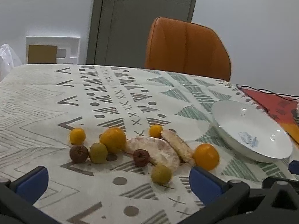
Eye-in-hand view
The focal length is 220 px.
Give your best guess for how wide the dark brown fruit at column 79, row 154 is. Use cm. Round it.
I'd estimate 3 cm.
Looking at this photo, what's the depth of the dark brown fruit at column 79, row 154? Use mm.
Around 276 mm.
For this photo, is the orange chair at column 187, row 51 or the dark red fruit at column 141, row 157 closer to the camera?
That's the dark red fruit.
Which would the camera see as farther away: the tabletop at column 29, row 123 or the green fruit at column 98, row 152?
the tabletop
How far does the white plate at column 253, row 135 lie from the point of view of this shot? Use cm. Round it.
The camera is 41 cm from the white plate at column 253, row 135.
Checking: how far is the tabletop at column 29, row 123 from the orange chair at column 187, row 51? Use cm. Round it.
Best guess: 81 cm.
